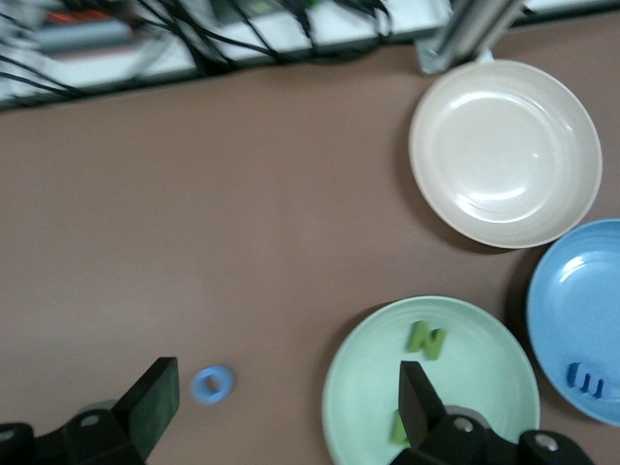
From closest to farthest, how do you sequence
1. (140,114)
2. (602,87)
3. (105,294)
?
(105,294)
(140,114)
(602,87)

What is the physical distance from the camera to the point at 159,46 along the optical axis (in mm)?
405

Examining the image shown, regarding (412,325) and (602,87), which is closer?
(412,325)

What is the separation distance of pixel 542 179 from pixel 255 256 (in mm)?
313

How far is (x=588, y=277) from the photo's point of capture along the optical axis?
1.260 feet

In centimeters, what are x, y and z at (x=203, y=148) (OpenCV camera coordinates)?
(-11.2, -9.0, 38.5)

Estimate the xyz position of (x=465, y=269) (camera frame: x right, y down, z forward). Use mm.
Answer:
(155, 34, 382)

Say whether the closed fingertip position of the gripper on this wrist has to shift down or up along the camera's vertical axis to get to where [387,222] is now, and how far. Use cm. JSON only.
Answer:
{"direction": "up", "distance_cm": 7.7}

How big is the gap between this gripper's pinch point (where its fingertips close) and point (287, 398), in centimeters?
21.1

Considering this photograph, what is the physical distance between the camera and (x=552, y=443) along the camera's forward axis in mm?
94

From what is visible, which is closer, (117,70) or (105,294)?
(105,294)

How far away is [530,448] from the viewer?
9.4 cm

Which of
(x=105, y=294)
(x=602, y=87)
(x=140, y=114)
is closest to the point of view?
(x=105, y=294)

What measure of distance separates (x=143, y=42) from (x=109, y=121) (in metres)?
0.10

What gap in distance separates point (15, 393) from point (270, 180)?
308 mm

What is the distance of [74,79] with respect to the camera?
1.293 ft

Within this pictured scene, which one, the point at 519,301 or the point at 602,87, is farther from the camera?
the point at 602,87

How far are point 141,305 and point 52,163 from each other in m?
0.17

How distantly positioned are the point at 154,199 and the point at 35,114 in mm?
154

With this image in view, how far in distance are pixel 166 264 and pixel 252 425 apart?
173 millimetres

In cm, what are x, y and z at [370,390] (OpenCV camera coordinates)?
(5.4, 14.6, 35.3)

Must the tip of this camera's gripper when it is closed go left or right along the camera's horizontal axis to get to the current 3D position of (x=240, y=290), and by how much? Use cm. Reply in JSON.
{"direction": "left", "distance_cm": 6.0}

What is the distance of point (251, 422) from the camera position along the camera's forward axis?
0.35 meters

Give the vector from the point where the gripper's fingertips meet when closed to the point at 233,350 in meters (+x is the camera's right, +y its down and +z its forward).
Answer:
(-0.065, 0.046, 0.194)

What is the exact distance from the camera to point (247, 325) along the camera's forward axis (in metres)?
0.36

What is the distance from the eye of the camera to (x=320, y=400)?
35.6cm

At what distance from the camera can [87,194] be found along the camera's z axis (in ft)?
1.22
